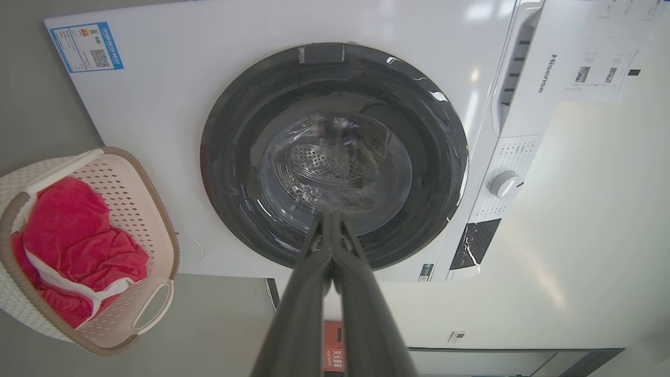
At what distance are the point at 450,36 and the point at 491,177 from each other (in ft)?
0.922

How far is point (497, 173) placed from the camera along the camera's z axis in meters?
0.513

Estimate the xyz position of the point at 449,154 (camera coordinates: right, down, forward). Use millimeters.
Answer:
(208, -82, 462)

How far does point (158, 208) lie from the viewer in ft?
1.665

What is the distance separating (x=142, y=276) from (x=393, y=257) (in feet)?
1.756

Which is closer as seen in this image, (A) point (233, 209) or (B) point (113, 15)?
(B) point (113, 15)

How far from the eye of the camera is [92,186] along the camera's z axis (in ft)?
1.523

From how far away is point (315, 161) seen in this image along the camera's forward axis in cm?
55.3

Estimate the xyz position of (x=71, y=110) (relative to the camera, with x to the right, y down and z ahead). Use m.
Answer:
(-0.476, -0.164, 0.443)

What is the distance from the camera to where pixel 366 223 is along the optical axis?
625mm

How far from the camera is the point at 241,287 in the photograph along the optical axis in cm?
117.9

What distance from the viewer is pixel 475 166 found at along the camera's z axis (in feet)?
1.645

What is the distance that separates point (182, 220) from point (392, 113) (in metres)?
0.537

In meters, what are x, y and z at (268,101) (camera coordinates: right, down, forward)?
(-0.112, -0.169, 0.439)

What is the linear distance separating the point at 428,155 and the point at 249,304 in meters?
1.180

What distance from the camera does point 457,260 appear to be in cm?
64.4

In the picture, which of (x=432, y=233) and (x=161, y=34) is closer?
(x=161, y=34)

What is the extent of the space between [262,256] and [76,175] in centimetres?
40.3

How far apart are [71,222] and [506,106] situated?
2.565 ft

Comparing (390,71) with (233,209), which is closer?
(390,71)

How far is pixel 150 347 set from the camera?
2.150 ft
